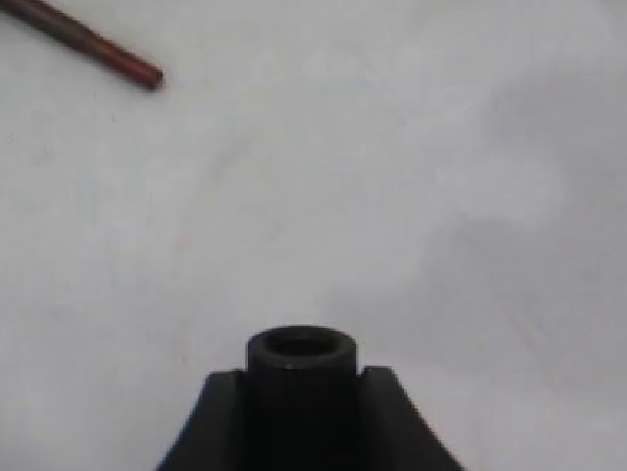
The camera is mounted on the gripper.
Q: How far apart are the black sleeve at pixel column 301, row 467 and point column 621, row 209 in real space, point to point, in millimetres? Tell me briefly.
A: It's about 222 millimetres.
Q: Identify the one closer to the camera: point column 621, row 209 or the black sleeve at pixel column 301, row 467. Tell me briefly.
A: Pretty sure it's the black sleeve at pixel column 301, row 467.
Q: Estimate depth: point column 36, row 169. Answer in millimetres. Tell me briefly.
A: Roughly 250 millimetres from the viewpoint.
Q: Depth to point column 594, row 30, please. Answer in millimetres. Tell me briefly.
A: That's 271 millimetres.
